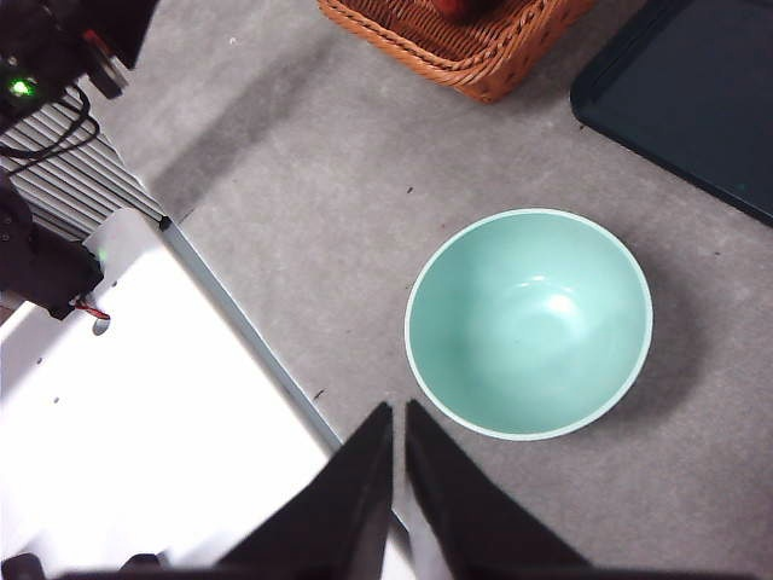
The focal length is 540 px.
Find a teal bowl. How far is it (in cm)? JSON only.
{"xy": [528, 322], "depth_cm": 32.5}
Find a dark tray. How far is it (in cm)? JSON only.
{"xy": [689, 98], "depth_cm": 33.5}
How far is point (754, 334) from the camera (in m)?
0.276
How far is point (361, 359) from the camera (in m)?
0.358
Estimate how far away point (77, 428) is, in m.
0.429
